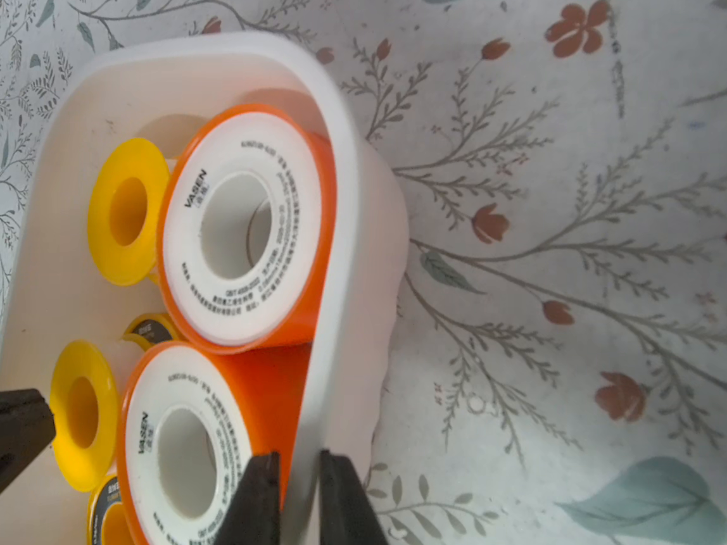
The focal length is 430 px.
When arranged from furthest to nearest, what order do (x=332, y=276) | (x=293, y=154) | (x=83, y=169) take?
(x=83, y=169), (x=293, y=154), (x=332, y=276)

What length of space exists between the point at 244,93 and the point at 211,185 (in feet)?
0.10

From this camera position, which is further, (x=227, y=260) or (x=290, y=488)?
(x=227, y=260)

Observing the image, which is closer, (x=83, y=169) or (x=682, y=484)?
(x=682, y=484)

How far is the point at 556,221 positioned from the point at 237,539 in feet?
0.38

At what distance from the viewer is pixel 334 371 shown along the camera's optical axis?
95 mm

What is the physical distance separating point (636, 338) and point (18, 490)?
249mm

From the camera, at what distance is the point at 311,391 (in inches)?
3.75

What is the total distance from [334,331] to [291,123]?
0.06 m

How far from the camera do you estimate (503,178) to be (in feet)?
0.48

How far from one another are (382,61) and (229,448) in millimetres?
141

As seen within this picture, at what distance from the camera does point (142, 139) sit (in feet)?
0.53

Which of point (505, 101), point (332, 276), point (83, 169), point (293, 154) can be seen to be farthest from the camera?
point (83, 169)

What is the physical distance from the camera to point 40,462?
0.19 m

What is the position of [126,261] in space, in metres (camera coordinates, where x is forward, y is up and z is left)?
(0.162, 0.004, 0.098)

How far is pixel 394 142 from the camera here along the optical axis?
16.3cm

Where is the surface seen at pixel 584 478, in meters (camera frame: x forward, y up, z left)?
(0.133, -0.053, -0.059)

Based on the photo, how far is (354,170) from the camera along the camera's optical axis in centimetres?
9.5

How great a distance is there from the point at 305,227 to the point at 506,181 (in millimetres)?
70

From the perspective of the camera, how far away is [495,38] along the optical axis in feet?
0.49

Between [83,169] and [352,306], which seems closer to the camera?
[352,306]

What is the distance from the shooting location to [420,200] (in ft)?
0.52

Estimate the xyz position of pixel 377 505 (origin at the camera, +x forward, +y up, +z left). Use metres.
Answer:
(0.081, -0.039, -0.002)
